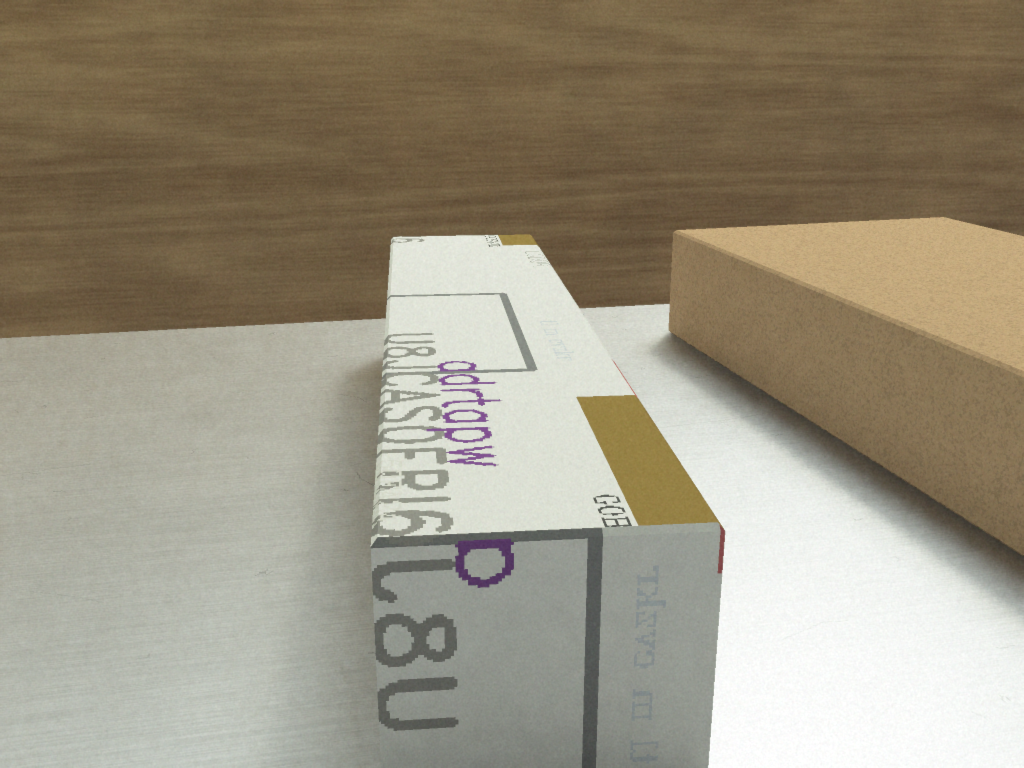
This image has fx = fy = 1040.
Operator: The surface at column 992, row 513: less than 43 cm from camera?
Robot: yes
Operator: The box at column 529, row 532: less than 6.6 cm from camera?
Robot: no
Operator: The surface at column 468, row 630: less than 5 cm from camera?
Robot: no
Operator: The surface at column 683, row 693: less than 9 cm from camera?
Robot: no
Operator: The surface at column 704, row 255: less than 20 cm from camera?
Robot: no
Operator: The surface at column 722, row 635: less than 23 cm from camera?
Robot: yes
